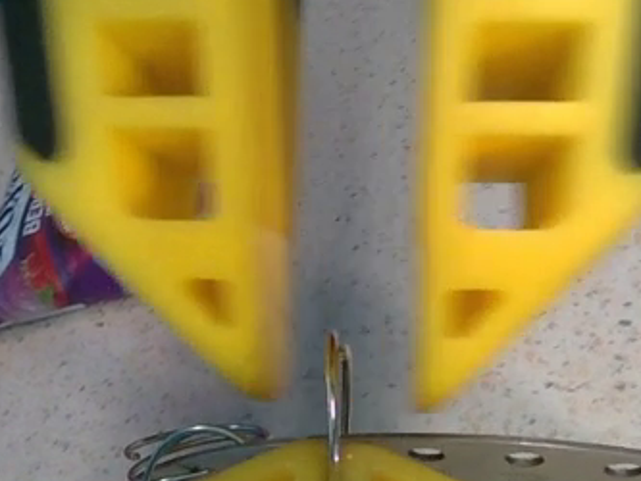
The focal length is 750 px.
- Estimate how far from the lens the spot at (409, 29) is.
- 406mm
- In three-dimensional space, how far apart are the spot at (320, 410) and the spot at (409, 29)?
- 220mm
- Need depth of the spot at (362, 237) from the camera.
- 333mm
